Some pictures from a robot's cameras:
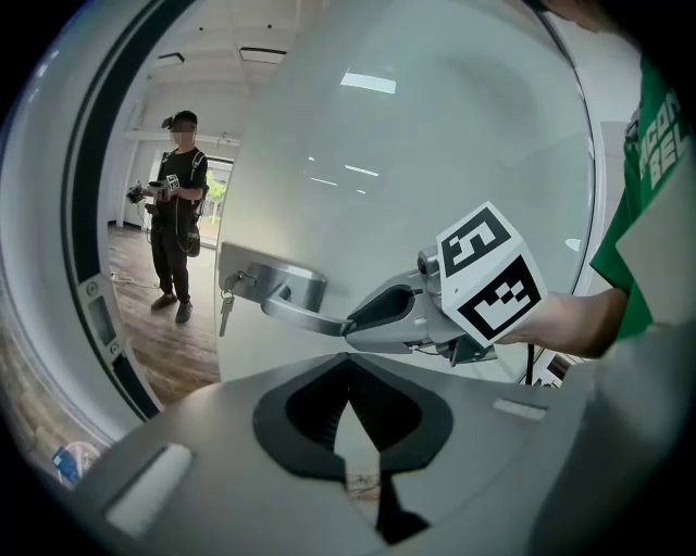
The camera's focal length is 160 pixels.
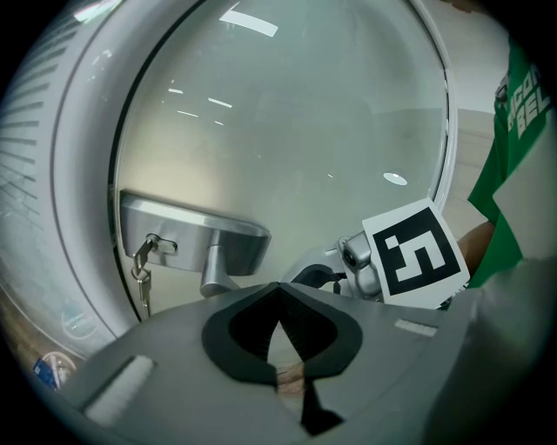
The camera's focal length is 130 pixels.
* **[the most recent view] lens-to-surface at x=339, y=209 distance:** 20.0 cm
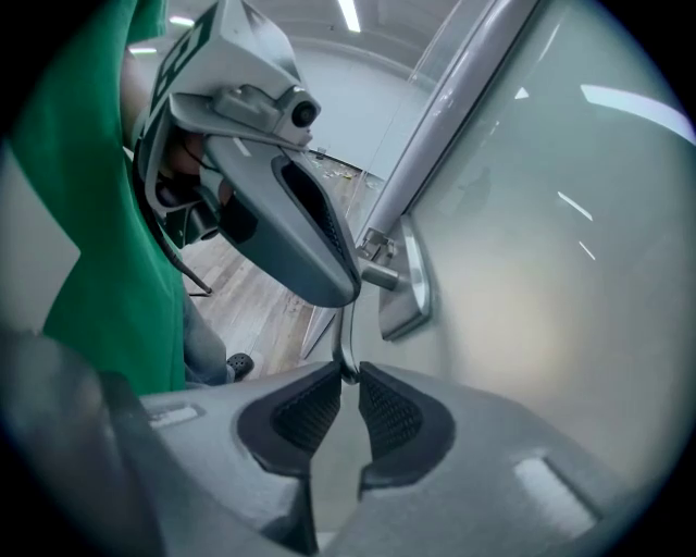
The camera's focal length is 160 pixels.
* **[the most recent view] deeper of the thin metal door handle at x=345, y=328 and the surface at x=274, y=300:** the surface at x=274, y=300
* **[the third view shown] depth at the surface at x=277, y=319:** 104.5 cm
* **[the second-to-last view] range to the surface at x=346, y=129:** 14.6 cm
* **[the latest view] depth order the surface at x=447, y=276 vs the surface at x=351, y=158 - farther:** the surface at x=351, y=158
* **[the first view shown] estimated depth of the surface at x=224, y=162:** 232.0 cm
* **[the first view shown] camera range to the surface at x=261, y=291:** 20.5 cm
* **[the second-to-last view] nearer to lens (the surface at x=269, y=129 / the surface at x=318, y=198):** the surface at x=269, y=129
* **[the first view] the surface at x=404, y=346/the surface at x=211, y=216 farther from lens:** the surface at x=211, y=216
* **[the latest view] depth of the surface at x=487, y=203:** 11.2 cm
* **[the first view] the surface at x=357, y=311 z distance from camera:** 19.1 cm
